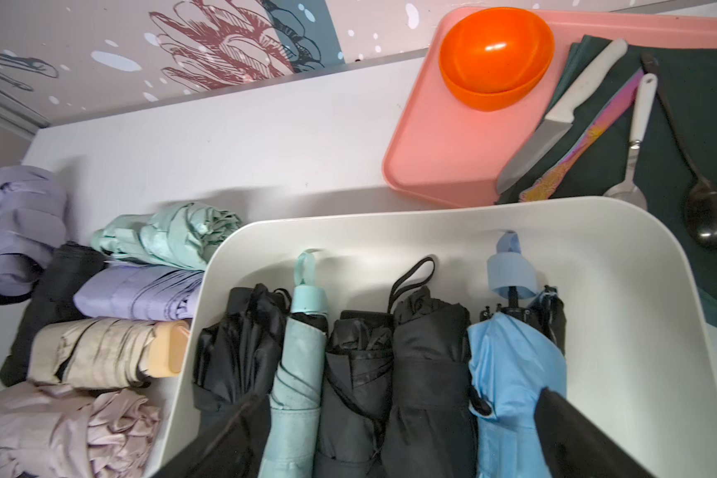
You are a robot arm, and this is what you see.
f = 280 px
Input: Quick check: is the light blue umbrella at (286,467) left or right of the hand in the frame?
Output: left
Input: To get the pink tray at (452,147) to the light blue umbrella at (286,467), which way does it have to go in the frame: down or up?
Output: down
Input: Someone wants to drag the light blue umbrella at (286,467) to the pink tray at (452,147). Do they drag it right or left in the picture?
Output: right
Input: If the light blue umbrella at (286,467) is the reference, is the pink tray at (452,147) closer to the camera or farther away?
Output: farther
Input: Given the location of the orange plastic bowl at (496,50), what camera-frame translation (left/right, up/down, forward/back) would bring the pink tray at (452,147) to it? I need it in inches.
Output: right 1.8 in, up 3.8 in, back 0.6 in
